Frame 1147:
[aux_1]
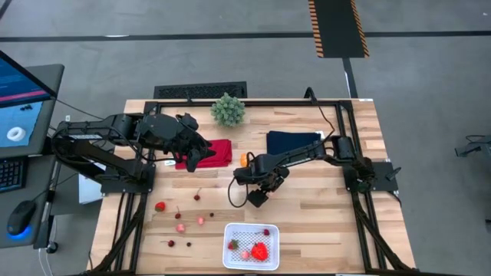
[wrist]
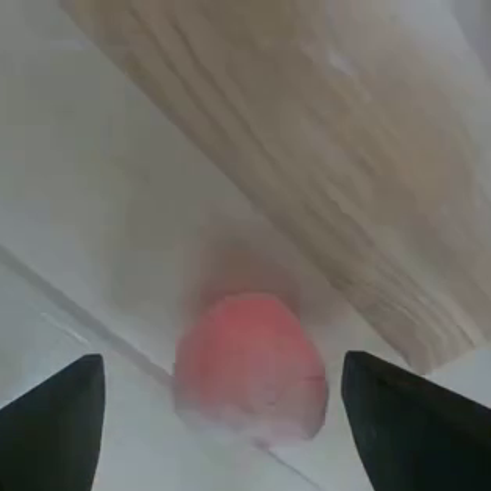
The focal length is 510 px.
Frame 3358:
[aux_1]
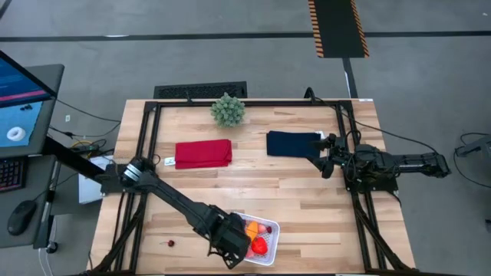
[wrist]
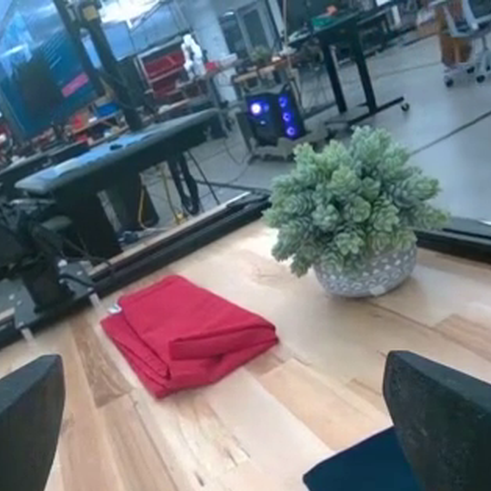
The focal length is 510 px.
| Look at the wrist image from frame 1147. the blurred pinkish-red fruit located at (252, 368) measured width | 3 centimeters |
